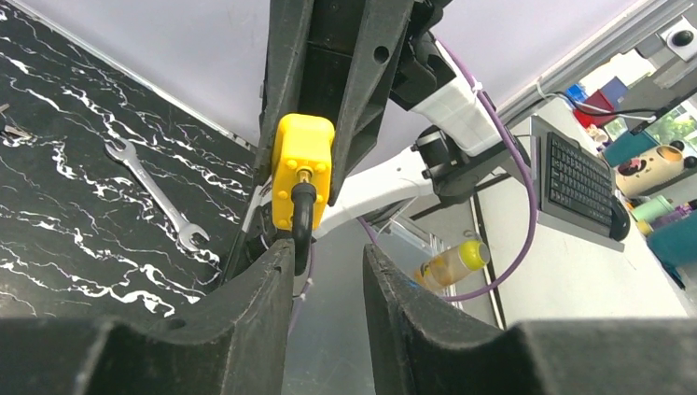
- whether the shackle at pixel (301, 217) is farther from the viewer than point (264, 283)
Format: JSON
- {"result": true}
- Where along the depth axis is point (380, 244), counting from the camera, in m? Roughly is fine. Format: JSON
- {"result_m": 0.94}
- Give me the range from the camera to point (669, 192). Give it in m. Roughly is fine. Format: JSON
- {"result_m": 2.49}
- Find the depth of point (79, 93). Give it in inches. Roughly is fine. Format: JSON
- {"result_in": 25}
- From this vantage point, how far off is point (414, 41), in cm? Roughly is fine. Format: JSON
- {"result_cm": 32}
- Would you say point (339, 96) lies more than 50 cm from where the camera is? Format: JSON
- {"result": false}
